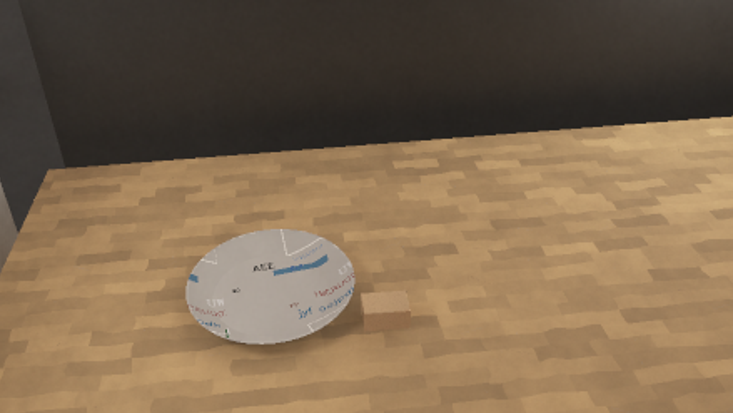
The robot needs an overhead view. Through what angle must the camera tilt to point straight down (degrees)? 54°
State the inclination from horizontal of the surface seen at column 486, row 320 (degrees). 0°
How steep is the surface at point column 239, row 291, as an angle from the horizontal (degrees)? 0°
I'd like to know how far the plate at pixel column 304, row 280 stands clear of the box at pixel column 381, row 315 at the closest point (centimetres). 1.3 centimetres
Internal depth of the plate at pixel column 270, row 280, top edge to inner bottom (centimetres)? 2.2 centimetres
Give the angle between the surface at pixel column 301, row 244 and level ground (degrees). 34°
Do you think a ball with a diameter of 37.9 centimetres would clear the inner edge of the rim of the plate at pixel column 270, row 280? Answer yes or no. No
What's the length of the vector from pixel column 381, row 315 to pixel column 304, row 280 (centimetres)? 14.9 centimetres
